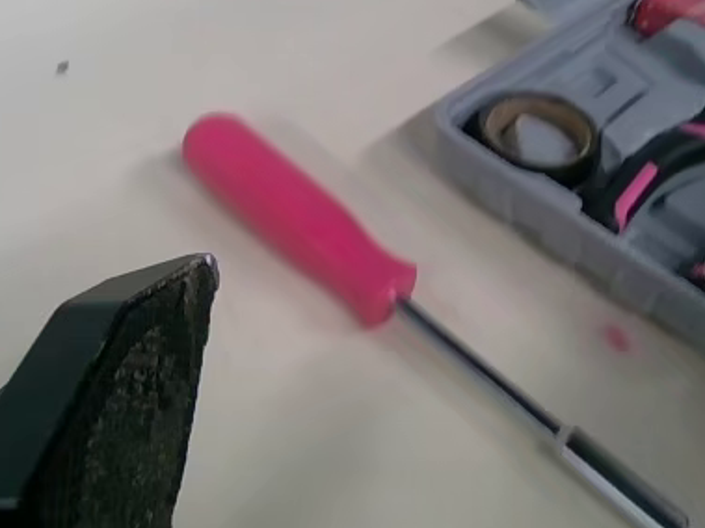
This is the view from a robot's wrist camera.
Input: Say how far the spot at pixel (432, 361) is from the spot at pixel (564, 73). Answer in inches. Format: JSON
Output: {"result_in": 5.2}
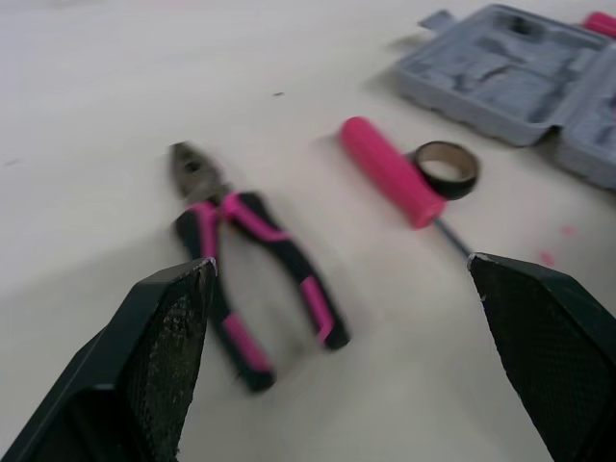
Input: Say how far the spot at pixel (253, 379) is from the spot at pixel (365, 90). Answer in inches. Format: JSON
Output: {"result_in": 8.8}
